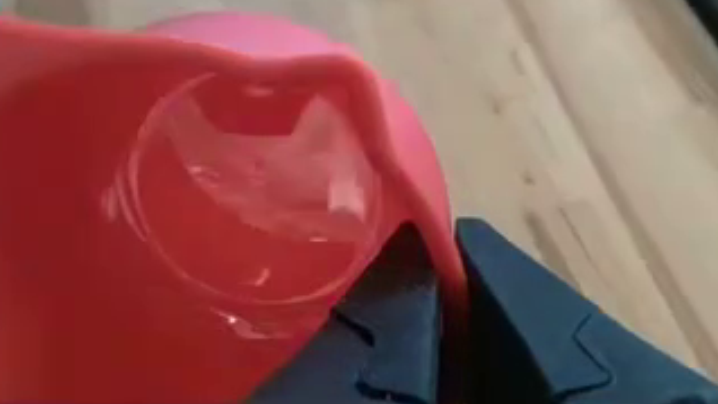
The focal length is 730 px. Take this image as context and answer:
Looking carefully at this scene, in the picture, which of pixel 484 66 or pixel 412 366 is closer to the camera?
pixel 412 366

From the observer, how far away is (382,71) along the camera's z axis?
399 mm

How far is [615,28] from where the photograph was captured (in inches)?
15.86

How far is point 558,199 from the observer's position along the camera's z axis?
14.09 inches

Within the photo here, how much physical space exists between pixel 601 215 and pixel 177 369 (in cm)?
27.9

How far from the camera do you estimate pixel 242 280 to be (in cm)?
11.8

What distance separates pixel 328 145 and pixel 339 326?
1.78 inches

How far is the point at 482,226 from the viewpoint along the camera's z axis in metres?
0.104

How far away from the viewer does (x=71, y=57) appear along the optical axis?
0.085m

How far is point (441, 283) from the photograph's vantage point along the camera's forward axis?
88 mm

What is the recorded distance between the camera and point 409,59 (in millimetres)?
403

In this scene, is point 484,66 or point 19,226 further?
point 484,66

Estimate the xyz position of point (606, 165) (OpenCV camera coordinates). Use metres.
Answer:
(0.124, -0.018, 0.364)

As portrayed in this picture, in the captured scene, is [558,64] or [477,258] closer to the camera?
[477,258]

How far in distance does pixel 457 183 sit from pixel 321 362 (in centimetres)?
30.5

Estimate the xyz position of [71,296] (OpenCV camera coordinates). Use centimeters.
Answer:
(-4.2, 1.4, 11.1)

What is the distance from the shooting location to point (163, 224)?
114 mm

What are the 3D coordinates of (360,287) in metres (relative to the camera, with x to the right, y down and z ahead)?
(0.000, 0.009, 0.083)

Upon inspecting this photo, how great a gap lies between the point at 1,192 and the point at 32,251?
1.1cm

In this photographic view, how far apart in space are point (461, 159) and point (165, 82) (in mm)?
281

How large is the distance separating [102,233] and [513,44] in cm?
33.1

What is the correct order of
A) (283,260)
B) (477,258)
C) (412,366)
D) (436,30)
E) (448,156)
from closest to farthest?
(412,366), (477,258), (283,260), (448,156), (436,30)

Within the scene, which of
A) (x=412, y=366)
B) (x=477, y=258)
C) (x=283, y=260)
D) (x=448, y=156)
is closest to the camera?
(x=412, y=366)
